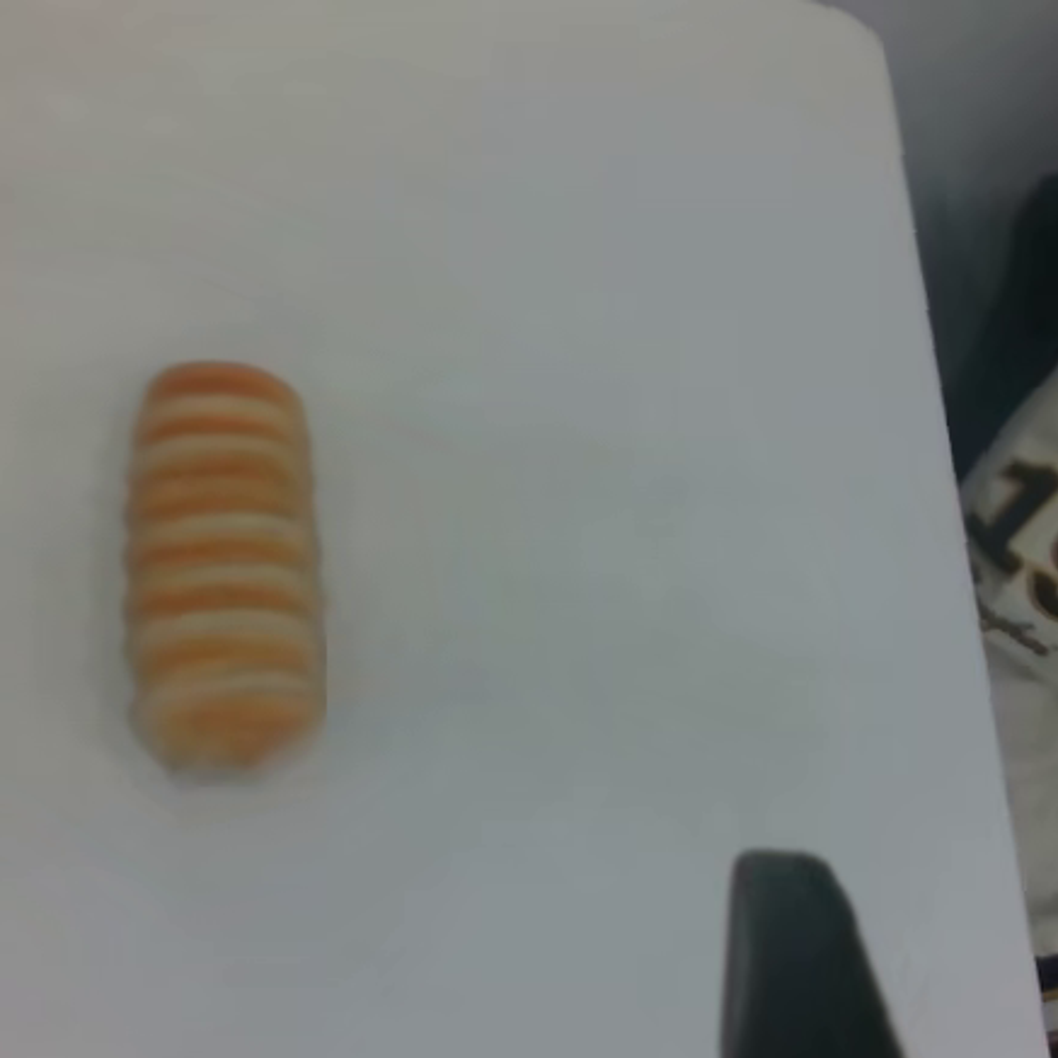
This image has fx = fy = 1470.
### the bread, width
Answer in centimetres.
5.9 cm.

